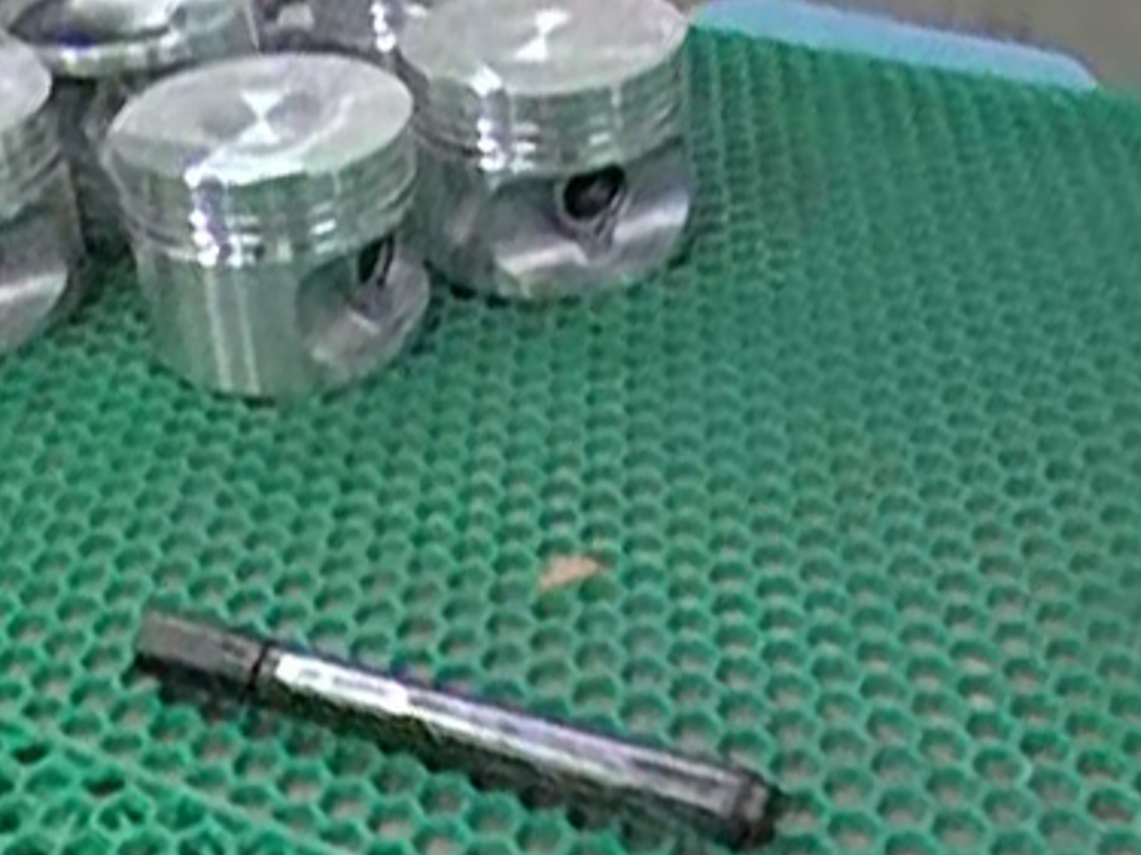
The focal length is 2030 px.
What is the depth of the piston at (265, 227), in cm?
56.9
